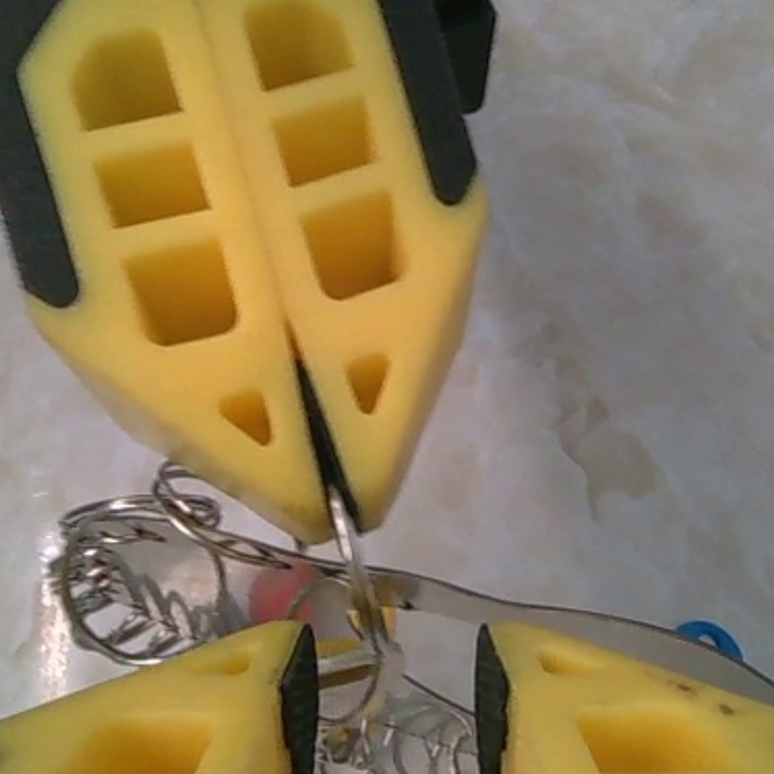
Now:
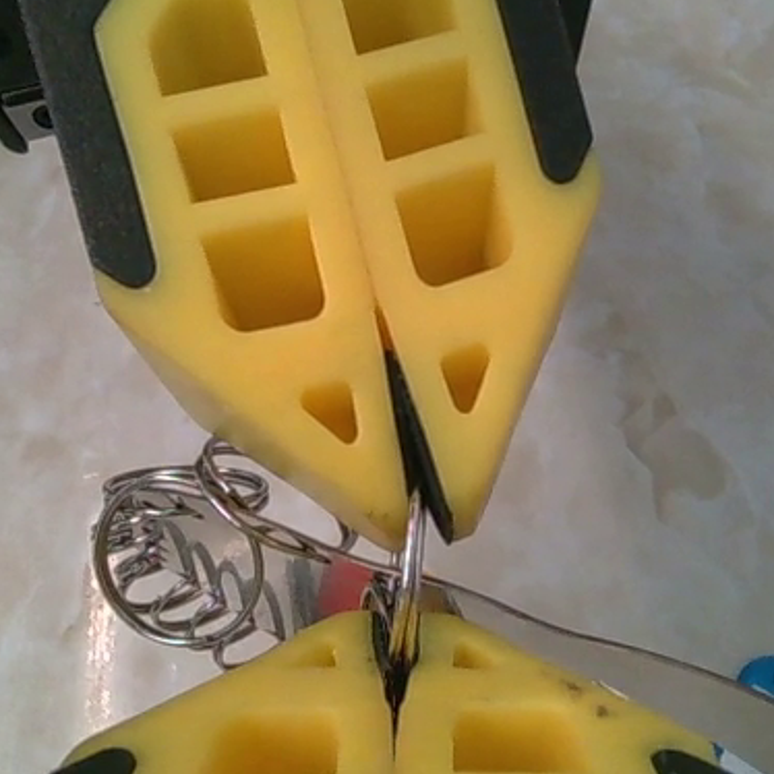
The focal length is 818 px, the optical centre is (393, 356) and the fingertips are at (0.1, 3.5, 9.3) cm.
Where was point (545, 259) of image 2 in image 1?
[439, 274]
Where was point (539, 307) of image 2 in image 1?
[435, 317]
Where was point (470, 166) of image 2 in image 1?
[369, 191]
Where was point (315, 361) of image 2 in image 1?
[230, 370]
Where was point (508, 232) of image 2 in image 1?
[404, 250]
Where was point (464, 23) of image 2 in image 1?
[361, 63]
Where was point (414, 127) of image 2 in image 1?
[318, 156]
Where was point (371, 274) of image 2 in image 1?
[280, 290]
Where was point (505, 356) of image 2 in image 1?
[405, 362]
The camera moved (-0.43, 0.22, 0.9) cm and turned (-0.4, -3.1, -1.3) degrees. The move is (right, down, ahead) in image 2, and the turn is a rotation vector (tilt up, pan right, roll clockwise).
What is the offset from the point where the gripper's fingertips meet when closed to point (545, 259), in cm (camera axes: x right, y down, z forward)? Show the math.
Match in image 1: (439, 274)
Lens distortion: small
Without the rotation = (439, 274) rotated by (0.4, 3.1, 1.3) degrees = (486, 269)
Shift in x = 486 - 545 = -59 px
Pixels from centre = 486 - 393 = 93 px
Depth = (focal length × move right - pixels from centre × move ahead) / shift = (818 × (-0.43) - 93 × 0.9) / (-59) = (-351.74 - 83.7) / (-59) = -435.44 / (-59) = 7.4 cm
Right of the camera = (x - centre x) × depth / focal length = (545 - 393) × 7.4 / 818 = 1.4 cm
Down from the camera = (y - centre y) × depth / focal length = (259 - 356) × 7.4 / 818 = -0.9 cm
From the fingertips = (right, down, depth) - fingertips = (1.4, -0.9, 7.4) - (0.1, 3.5, 9.3) = (1.3, -4.4, -1.9) cm
If I closed now, would that point be between the fingertips? no
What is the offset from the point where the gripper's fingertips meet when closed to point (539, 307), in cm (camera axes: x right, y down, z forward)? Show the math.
Match in image 1: (435, 317)
Lens distortion: small
Without the rotation = (435, 317) rotated by (0.4, 3.1, 1.3) degrees = (481, 313)
Shift in x = 481 - 539 = -58 px
Pixels from centre = 481 - 393 = 88 px
Depth = (focal length × move right - pixels from centre × move ahead) / shift = (818 × (-0.43) - 88 × 0.9) / (-58) = (-351.74 - 79.2) / (-58) = -430.94 / (-58) = 7.4 cm
Right of the camera = (x - centre x) × depth / focal length = (539 - 393) × 7.4 / 818 = 1.3 cm
Down from the camera = (y - centre y) × depth / focal length = (307 - 356) × 7.4 / 818 = -0.4 cm
From the fingertips = (right, down, depth) - fingertips = (1.3, -0.4, 7.4) - (0.1, 3.5, 9.3) = (1.2, -3.9, -1.9) cm
If I closed now, would that point be between the fingertips? no
